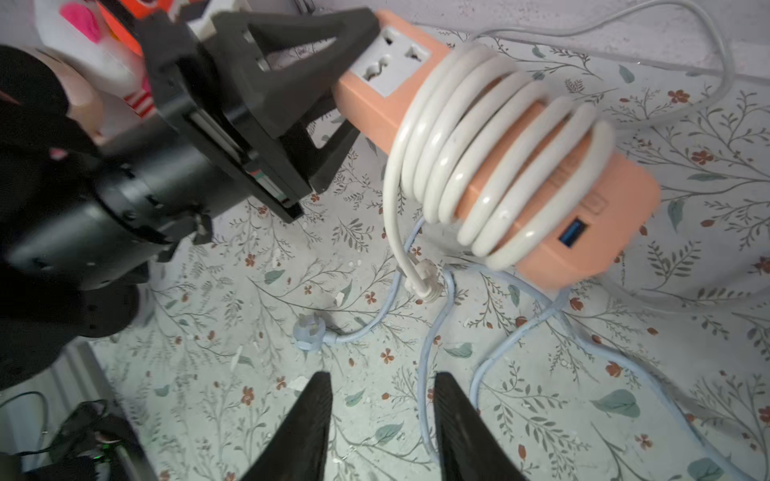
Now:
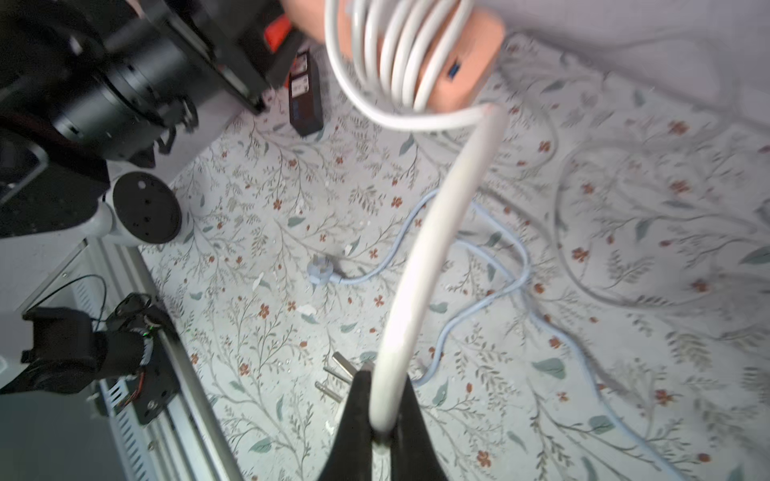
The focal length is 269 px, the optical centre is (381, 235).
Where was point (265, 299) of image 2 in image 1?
[248, 380]
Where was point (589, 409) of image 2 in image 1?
[684, 453]
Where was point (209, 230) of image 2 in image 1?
[173, 305]
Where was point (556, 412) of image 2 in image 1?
[642, 465]
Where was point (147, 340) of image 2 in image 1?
[100, 466]
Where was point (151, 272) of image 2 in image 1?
[105, 371]
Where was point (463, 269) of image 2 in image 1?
[481, 296]
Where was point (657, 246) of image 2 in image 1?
[699, 228]
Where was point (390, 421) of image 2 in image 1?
moved
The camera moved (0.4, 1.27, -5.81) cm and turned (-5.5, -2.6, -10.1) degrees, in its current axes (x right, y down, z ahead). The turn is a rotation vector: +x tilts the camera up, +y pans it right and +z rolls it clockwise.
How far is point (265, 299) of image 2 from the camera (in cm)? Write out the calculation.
In image 1: (248, 380)
Lens distortion: small, but non-square pixels can throw off triangulation
Depth ≈ 41.1 cm
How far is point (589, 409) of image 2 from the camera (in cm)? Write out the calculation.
In image 1: (684, 453)
Lens distortion: small, but non-square pixels can throw off triangulation
Depth ≈ 27.4 cm
